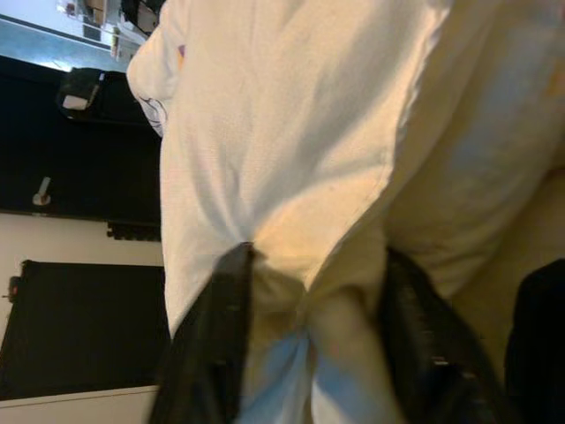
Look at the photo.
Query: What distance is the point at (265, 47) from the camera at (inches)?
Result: About 3.4 inches from the camera.
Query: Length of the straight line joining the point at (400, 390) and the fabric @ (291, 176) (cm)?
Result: ~5.3 centimeters
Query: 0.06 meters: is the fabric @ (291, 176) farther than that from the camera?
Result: yep
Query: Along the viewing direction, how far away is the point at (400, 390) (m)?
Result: Estimated at 0.078 meters.
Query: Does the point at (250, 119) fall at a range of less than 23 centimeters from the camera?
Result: yep
